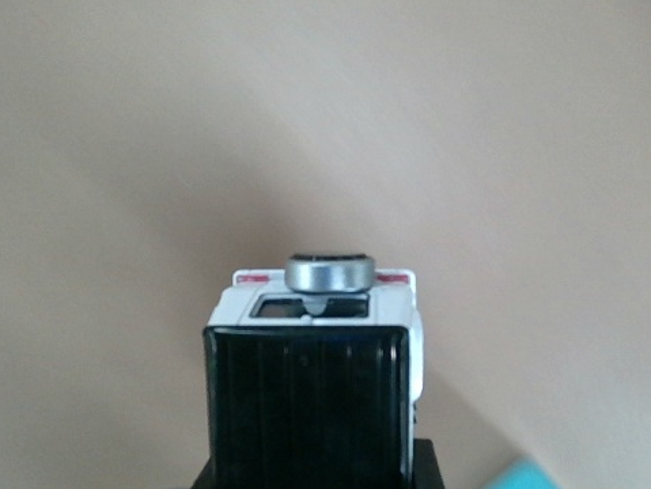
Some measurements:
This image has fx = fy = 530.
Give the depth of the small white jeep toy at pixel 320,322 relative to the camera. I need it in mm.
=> 113mm
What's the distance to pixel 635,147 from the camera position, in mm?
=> 349mm
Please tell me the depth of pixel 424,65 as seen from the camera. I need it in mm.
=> 337mm
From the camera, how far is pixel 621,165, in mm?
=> 351mm
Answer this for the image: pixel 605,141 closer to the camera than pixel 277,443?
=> nope
